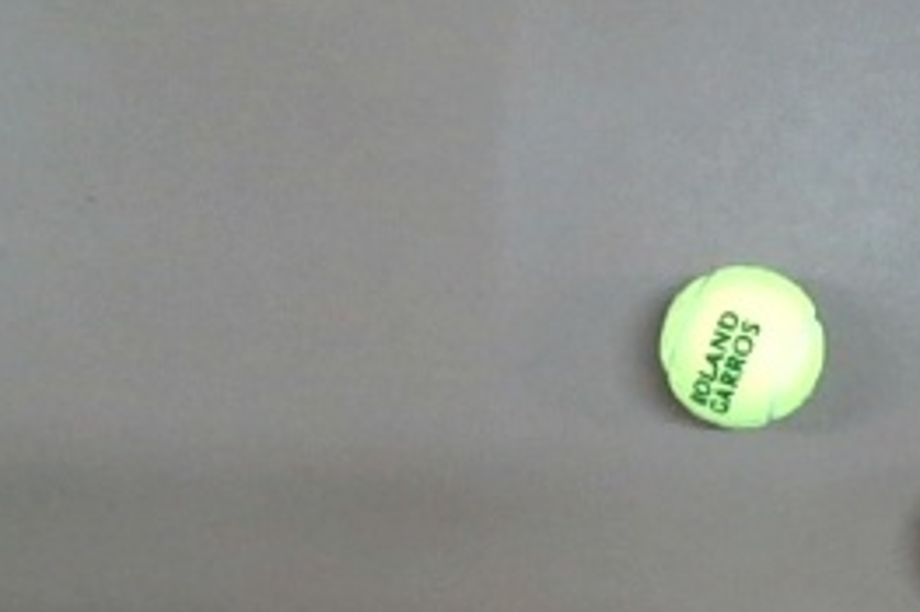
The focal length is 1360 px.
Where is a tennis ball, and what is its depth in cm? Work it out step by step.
Location: (739, 340)
Edge pixels: (662, 347), (823, 347)
Apparent size = 823 − 662 = 161 px
Real size ≈ 6.6 cm
Distance = focal length × real size / apparent size = 1360 × 6.6 / 161 = 55.8 cm
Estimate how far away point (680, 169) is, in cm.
59.8
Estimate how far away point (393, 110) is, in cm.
59.6
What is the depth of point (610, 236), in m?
0.602
